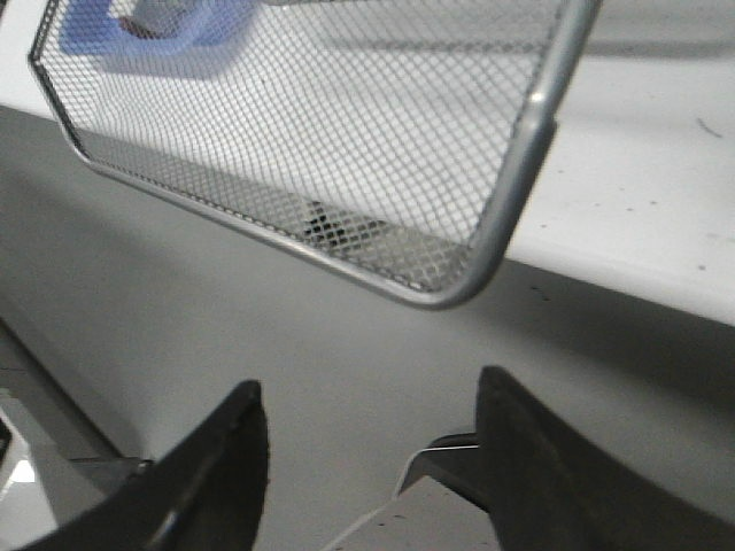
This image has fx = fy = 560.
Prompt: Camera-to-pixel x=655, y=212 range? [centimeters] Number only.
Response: 20.4

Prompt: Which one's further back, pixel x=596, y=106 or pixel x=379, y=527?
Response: pixel x=379, y=527

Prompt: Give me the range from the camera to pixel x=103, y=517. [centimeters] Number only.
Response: 6.9

